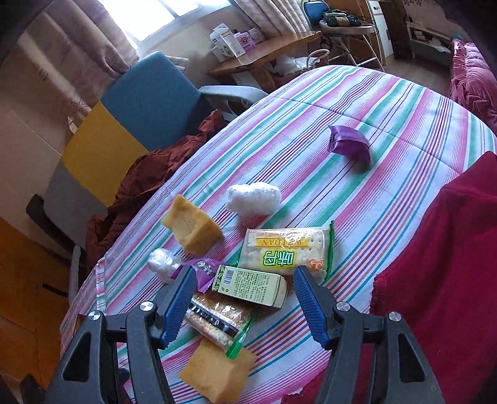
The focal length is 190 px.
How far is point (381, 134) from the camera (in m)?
0.205
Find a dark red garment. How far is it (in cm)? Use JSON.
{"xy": [140, 180], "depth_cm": 49.2}
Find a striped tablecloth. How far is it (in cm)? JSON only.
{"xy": [357, 93], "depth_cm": 26.4}
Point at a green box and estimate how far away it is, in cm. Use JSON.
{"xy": [252, 284], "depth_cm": 17.1}
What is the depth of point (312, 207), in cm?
21.3
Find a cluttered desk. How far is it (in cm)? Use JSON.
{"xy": [258, 53], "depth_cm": 65.3}
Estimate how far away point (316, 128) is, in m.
0.272
